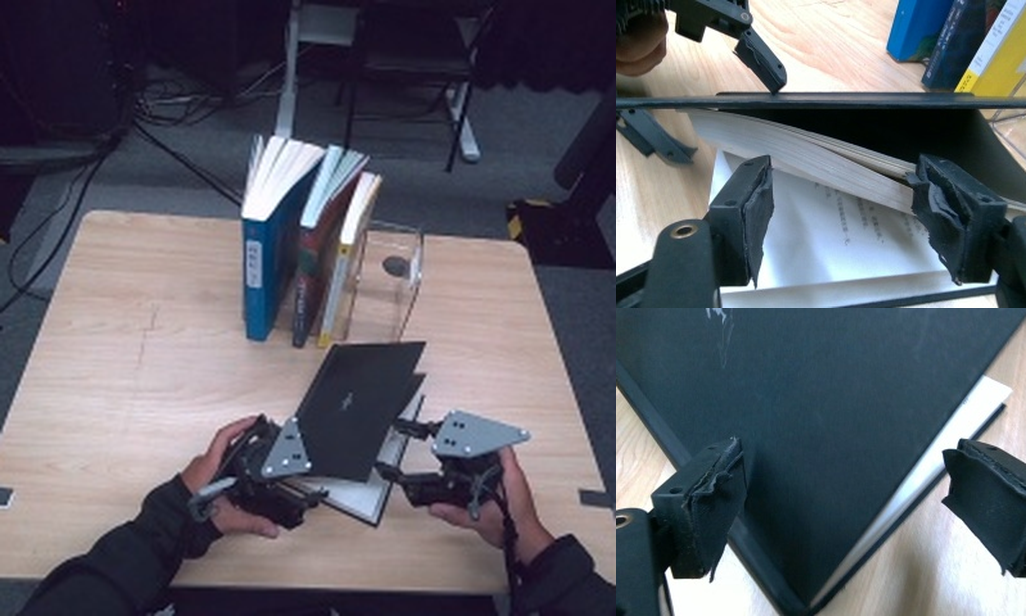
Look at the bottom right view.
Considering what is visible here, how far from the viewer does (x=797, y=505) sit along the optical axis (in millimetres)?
102

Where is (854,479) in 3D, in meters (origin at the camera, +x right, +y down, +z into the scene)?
(0.011, 0.006, 0.092)

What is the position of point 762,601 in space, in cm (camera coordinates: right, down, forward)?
(-2.6, 6.3, 12.6)

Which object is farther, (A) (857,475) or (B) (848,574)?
(B) (848,574)

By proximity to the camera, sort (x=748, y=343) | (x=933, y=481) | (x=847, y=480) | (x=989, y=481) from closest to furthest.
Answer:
1. (x=989, y=481)
2. (x=847, y=480)
3. (x=748, y=343)
4. (x=933, y=481)

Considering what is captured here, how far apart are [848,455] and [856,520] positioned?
0.070 feet

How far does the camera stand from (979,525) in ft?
0.25

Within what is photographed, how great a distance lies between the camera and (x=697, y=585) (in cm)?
13.4

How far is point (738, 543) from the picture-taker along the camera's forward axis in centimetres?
11.2

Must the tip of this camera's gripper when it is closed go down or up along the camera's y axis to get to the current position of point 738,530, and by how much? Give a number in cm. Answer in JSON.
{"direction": "down", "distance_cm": 3.3}

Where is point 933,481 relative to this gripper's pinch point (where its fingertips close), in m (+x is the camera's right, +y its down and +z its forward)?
(0.049, 0.015, 0.033)

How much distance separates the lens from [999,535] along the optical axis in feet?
0.23

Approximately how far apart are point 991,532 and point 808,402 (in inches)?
2.77

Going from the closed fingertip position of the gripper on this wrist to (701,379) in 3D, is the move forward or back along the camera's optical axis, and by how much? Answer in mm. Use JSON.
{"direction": "forward", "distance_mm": 29}

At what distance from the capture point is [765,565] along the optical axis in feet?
0.35

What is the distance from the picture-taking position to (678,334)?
0.15 m

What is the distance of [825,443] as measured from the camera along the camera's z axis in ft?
0.32

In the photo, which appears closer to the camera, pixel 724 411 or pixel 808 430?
pixel 808 430

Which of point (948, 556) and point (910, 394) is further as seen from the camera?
point (948, 556)

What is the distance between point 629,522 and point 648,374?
13.6cm

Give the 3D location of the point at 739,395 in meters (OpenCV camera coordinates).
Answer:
(-0.035, -0.028, 0.119)

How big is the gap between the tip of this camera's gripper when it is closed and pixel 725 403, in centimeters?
5.8

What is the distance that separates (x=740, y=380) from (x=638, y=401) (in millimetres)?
88

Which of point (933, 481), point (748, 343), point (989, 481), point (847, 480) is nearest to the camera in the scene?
point (989, 481)

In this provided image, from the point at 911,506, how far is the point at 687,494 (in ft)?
0.34

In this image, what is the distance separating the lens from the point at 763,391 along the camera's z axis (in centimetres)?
11.2

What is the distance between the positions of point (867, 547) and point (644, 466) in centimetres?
14.4
